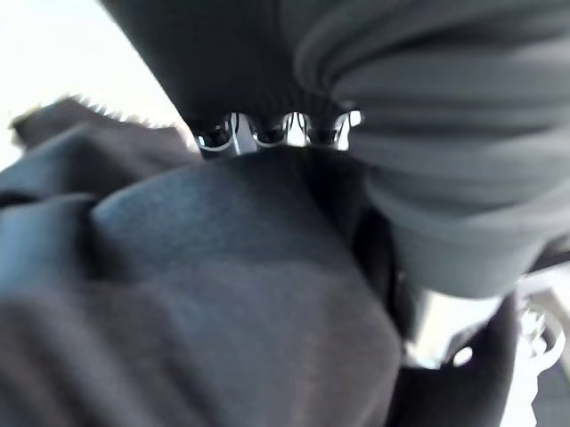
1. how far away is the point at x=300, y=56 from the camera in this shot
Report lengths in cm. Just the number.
6.1
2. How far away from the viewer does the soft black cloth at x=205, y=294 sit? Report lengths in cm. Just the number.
7.0
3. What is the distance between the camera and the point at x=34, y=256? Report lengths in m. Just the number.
0.066
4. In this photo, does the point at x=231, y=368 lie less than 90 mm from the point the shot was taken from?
yes
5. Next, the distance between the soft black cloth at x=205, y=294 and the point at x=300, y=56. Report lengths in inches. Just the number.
2.4
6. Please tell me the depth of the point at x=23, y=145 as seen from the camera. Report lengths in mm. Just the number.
171
